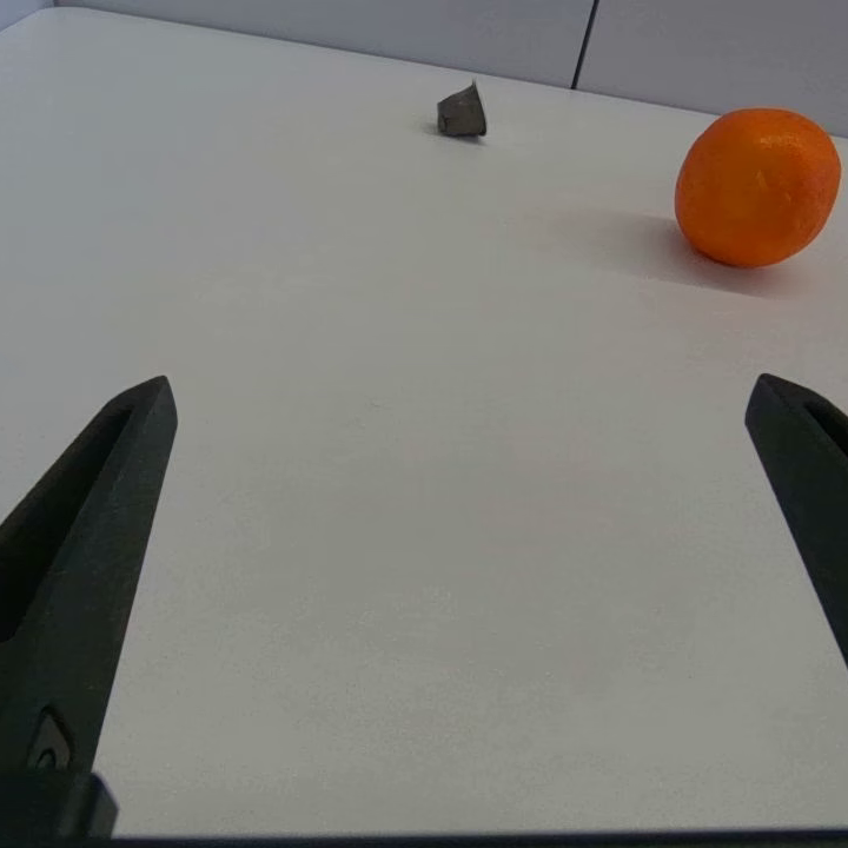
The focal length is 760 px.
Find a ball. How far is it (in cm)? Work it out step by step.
Location: (756, 187)
Opposite edges: (758, 108), (758, 267)
Span in pixels = 267 − 108 = 159 px
Real span ≈ 7.4 cm
Depth = focal length × real span / span in pixels = 760 × 7.4 / 159 = 35.4 cm
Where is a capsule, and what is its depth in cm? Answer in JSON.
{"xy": [463, 112], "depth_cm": 47.3}
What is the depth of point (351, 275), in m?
0.342
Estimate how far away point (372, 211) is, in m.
0.394
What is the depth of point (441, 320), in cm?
32.5
